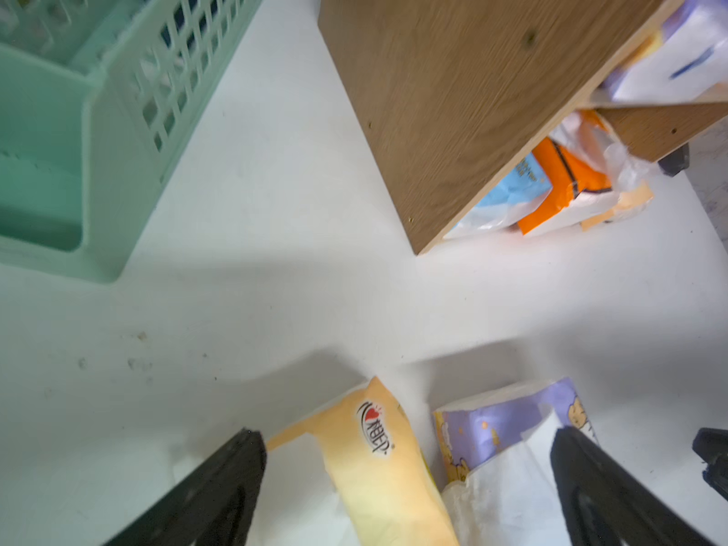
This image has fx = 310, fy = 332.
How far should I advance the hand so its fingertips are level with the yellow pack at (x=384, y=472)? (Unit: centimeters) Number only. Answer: 3.8
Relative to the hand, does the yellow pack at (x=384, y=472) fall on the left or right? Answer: left
